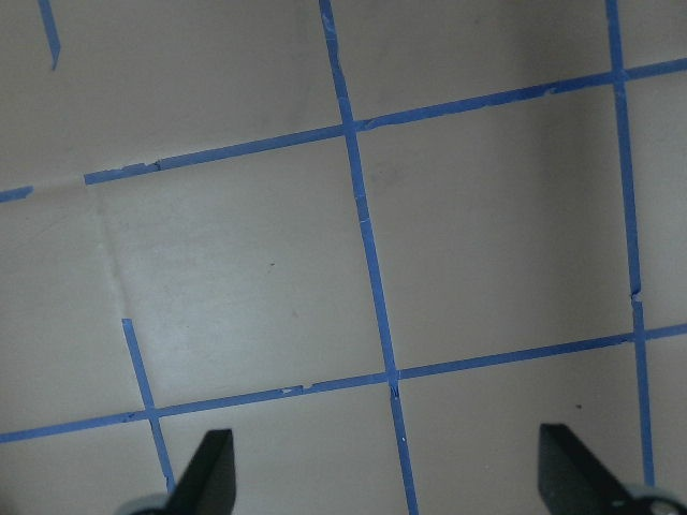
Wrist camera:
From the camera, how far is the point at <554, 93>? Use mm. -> 433 mm
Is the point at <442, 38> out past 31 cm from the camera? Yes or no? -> Yes
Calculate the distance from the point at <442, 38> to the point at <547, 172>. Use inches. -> 5.9 in
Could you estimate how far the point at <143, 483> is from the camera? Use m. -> 0.518 m
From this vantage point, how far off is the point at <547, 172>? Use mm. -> 446 mm
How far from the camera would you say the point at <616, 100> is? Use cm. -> 43.2 cm
